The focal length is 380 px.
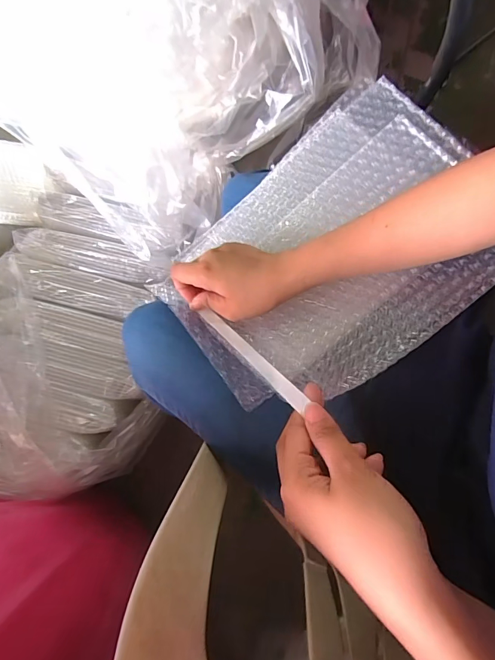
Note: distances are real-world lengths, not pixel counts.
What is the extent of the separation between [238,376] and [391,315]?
0.154m

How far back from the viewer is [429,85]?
1.888 ft

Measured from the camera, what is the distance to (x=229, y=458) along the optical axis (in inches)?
14.88

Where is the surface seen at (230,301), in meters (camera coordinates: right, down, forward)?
(-0.016, -0.027, 0.363)

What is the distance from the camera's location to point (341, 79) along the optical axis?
0.789m

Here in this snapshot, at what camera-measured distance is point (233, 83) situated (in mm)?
569

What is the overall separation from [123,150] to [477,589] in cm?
98.9

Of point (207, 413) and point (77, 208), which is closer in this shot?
point (207, 413)

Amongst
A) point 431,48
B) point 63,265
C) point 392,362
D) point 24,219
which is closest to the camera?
point 392,362

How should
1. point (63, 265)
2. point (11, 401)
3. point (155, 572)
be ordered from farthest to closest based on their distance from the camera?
point (63, 265) → point (11, 401) → point (155, 572)

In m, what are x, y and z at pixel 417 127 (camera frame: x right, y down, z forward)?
(0.172, -0.205, 0.389)

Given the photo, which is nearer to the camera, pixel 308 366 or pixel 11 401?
pixel 308 366

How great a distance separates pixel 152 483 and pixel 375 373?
0.826 metres

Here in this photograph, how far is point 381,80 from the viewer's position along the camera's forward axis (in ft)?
1.339

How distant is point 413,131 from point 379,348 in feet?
0.742

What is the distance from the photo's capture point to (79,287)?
76.1cm

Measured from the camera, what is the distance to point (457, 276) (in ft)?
1.164

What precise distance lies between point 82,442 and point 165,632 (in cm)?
56.5

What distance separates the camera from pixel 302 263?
0.337 meters

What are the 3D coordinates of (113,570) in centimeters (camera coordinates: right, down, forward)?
(-20.4, 36.6, 58.6)

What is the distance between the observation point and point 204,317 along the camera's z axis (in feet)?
1.298

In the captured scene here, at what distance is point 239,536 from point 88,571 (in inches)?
13.93

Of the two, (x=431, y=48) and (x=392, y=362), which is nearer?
(x=392, y=362)
